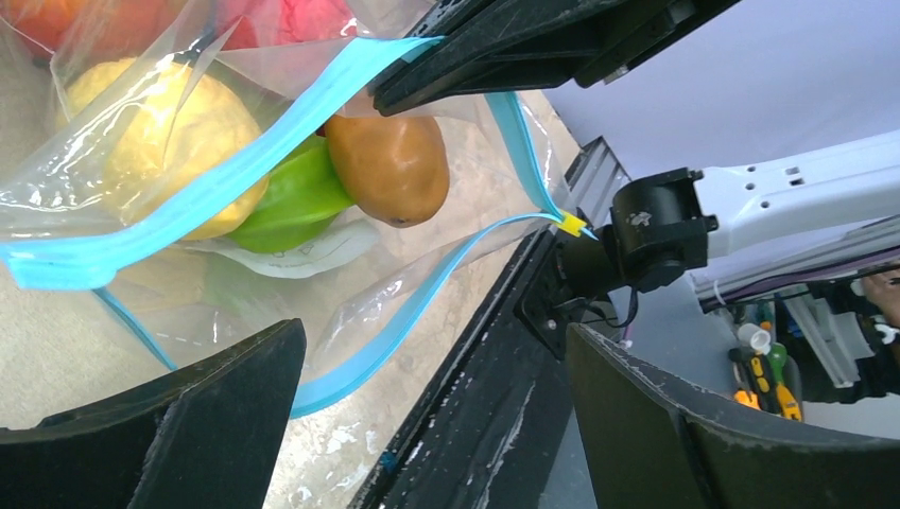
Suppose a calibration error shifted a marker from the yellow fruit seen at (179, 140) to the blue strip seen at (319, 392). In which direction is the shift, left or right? Right.
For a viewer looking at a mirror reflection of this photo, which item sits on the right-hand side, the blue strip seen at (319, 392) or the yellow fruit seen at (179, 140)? The yellow fruit.
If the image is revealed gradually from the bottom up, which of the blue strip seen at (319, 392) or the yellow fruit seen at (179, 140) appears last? The yellow fruit.
